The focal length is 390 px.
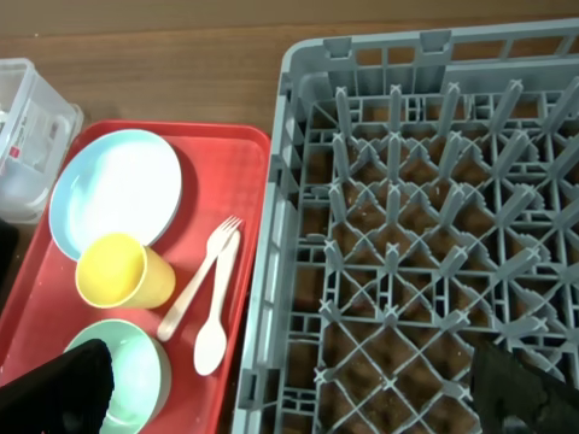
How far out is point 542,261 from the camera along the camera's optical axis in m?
0.36

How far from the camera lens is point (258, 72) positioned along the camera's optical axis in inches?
20.90

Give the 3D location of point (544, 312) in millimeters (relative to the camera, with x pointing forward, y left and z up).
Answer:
(344, -226, -85)

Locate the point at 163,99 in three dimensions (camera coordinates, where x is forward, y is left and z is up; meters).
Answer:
(0.552, 0.178, 0.166)

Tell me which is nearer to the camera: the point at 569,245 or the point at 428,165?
the point at 569,245

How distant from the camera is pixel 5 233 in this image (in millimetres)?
501

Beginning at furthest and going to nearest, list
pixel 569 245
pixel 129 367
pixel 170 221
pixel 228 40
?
1. pixel 228 40
2. pixel 170 221
3. pixel 129 367
4. pixel 569 245

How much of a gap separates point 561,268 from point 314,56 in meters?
0.32

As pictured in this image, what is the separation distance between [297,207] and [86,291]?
225 mm

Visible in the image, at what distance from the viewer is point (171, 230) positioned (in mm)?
470

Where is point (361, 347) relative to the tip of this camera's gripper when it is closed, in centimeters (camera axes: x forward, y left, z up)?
(26.7, -6.6, -8.7)

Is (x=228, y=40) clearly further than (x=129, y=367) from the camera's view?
Yes

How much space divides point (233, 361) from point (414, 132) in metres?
0.32

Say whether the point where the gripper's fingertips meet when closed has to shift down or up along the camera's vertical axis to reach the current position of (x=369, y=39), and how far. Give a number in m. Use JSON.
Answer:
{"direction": "up", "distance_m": 0.211}

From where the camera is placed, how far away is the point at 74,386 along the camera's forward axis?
0.08 metres

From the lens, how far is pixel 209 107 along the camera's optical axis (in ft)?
1.74

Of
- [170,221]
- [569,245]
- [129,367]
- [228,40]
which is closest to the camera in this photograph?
[569,245]

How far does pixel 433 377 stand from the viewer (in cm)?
35.4

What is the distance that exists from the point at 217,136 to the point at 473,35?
306 mm

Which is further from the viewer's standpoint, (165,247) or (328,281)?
(165,247)

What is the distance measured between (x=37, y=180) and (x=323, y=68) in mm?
387

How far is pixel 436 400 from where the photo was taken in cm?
34.5

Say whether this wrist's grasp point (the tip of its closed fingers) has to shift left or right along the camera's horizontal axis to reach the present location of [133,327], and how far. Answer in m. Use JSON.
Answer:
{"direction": "left", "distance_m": 0.157}

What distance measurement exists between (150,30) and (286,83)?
334mm

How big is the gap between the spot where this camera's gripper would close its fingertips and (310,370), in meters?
0.30

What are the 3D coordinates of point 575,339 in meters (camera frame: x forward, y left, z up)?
(0.328, -0.243, -0.104)

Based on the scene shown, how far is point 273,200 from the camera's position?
0.35 meters
